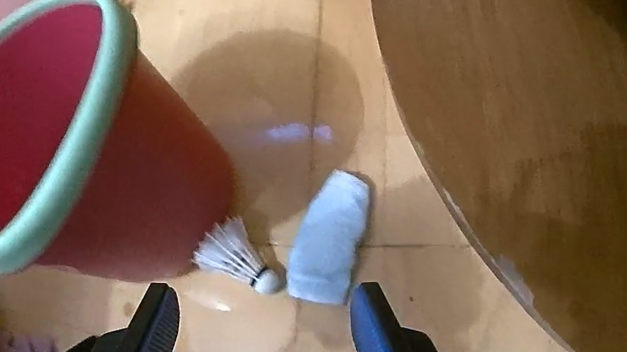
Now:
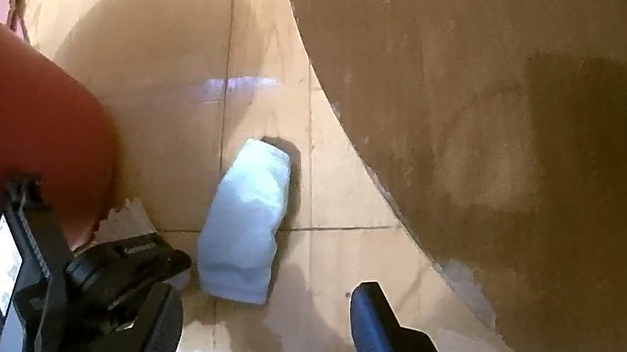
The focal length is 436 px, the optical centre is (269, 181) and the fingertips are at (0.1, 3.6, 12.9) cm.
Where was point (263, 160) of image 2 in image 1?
[348, 188]
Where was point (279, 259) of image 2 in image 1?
[357, 268]
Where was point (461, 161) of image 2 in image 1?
[513, 190]
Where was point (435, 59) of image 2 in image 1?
[492, 114]
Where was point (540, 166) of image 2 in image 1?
[578, 197]
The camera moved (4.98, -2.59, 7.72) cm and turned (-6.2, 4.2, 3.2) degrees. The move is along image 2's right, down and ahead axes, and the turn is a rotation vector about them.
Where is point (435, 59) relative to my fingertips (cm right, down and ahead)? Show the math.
Match in image 1: (492, 114)
Lens distortion: too large to triangulate
Depth by eye ≈ 21.1 cm
Right of the camera ≈ 8.7 cm
Down from the camera ≈ -6.4 cm
From the fingertips = (right, down, depth) - fingertips = (8.7, -6.4, 21.1) - (0.1, 3.6, 12.9) = (8.6, -10.0, 8.2) cm
Would the fingertips close on that exact spot? no
